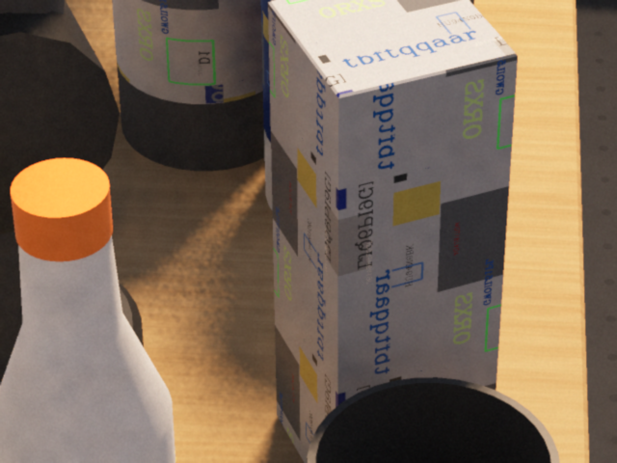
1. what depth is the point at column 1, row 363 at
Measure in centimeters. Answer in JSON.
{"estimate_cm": 86.1}
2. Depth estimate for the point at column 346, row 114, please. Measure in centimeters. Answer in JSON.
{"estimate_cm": 73.2}
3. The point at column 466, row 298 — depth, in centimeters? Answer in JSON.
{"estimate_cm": 80.7}
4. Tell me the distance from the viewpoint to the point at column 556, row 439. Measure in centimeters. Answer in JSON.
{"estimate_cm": 89.0}
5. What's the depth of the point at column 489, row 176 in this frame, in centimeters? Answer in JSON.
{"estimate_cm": 77.5}
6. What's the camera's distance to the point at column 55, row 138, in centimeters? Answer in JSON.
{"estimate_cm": 78.7}
